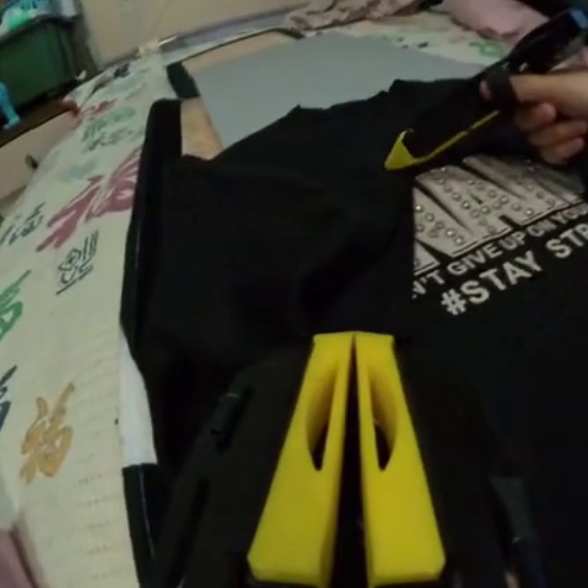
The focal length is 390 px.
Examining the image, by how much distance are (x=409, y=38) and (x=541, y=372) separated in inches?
42.58

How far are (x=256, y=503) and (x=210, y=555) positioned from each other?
1.3 centimetres

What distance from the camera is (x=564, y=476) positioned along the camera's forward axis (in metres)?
0.150

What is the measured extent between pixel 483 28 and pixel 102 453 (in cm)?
128.7

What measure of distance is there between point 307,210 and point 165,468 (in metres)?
0.233

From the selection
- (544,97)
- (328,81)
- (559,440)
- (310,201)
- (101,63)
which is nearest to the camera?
(559,440)

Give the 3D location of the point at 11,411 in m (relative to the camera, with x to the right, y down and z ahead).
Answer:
(-0.253, 0.096, 0.289)

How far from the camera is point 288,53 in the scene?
1004mm

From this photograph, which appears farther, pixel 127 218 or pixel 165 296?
pixel 127 218

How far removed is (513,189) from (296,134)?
0.898 ft

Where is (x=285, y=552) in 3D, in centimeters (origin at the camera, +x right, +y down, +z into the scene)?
(-0.3, 4.4, 5.9)

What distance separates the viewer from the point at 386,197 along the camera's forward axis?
0.329 meters

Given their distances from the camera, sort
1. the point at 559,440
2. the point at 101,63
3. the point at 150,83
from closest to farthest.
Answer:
1. the point at 559,440
2. the point at 150,83
3. the point at 101,63

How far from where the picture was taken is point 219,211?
0.367m

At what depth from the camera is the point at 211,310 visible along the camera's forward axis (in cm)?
27.1

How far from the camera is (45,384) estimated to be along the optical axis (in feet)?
0.967

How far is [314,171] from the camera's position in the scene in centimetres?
39.3

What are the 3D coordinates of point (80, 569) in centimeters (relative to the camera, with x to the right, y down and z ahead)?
(-13.6, 15.9, 18.2)

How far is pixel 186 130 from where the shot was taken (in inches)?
25.49

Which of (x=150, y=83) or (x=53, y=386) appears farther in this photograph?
(x=150, y=83)

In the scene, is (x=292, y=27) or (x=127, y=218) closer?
(x=127, y=218)

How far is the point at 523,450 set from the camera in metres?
0.167

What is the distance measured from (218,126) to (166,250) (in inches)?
13.93
